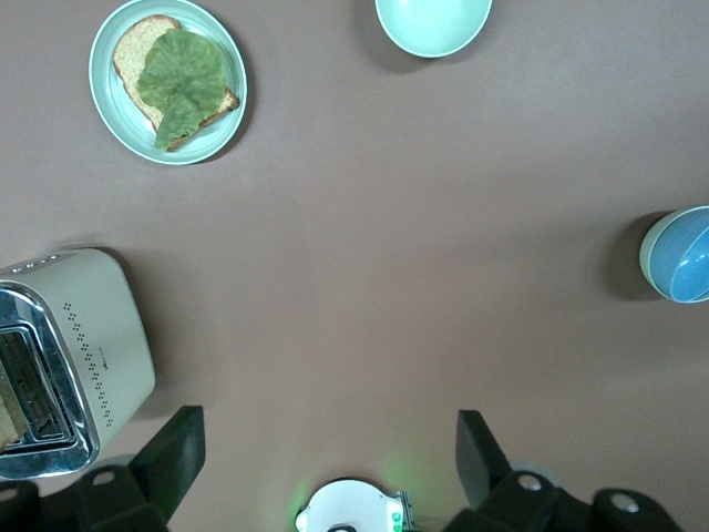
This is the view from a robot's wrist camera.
Measure the straight-line distance from the surface at <546, 405> to the surface at <383, 236>. A rough figure will do.
Answer: Around 39 centimeters, point to point.
Please estimate how far the surface at <598, 334> lies from the surface at <636, 70>. A rough figure will do.
Answer: Roughly 37 centimeters.
What depth would a depth sensor at the camera report for the surface at <521, 262>? A rough figure will do.
Answer: Roughly 63 centimeters.
